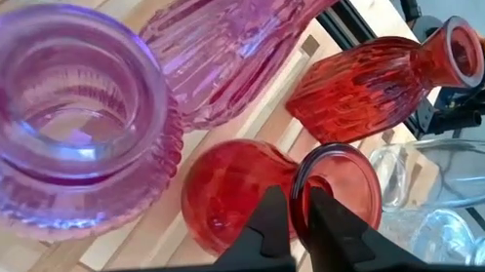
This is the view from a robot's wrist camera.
If a level laser beam moves downward across the image from its top, which of the red vase at (361, 91) or the small vase at (242, 167) does it cross first?
the red vase

In a mirror-image copy of this photo, is the red vase at (361, 91) to the right or left of the small vase at (242, 167)?
left

In the camera's view, should the gripper head left or right to get from the small vase at (242, 167) to the red vase at (361, 91)?
right

